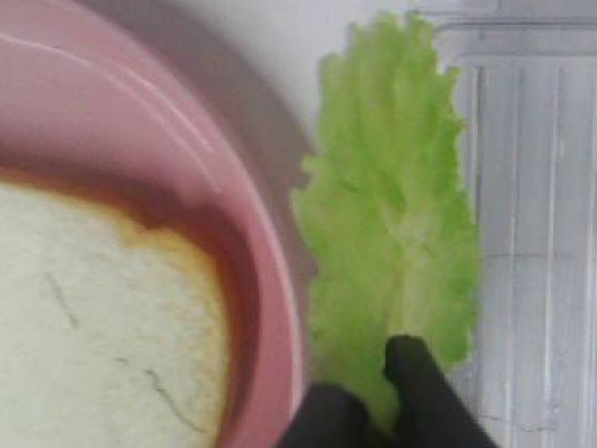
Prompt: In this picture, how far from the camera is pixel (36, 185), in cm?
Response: ~23.2 cm

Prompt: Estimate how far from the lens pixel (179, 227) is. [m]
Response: ~0.230 m

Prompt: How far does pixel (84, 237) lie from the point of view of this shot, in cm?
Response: ~22.9 cm

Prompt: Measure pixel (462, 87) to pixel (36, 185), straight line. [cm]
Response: ~12.7 cm

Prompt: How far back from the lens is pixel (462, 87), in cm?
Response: ~22.4 cm

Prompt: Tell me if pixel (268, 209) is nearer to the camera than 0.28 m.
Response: Yes

